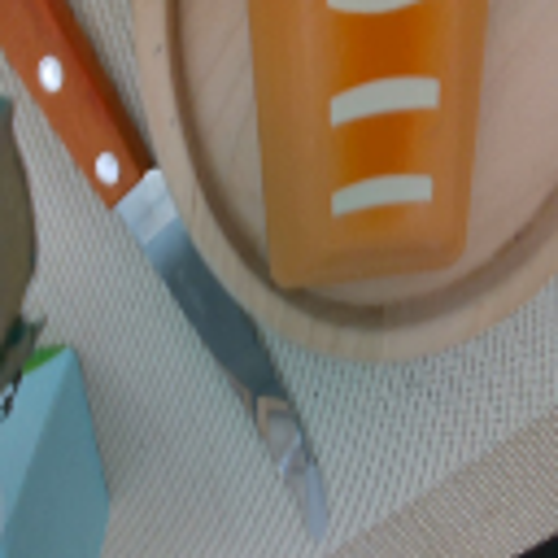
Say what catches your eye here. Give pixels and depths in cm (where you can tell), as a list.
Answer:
- orange-handled knife (207, 329): 15.0 cm
- milk carton (45, 459)
- orange block (372, 132): 9.9 cm

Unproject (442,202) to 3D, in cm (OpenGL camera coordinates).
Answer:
(3.2, 1.2, -10.5)

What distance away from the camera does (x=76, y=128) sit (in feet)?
0.44

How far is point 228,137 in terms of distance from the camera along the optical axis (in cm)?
13.3

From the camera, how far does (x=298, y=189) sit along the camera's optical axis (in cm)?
10.9

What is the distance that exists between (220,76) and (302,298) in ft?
0.15

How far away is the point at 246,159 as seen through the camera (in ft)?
0.44

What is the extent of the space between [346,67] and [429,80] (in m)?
0.01

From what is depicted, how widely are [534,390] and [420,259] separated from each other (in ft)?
0.23

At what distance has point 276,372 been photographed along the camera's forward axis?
15.6 centimetres

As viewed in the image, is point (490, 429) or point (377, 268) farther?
point (490, 429)

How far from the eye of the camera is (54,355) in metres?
0.15

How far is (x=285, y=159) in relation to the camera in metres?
0.11

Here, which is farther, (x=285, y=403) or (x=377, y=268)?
(x=285, y=403)

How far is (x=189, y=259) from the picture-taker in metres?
0.14

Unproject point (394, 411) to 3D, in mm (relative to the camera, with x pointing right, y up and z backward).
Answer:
(35, -29, -162)

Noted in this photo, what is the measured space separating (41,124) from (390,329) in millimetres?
98
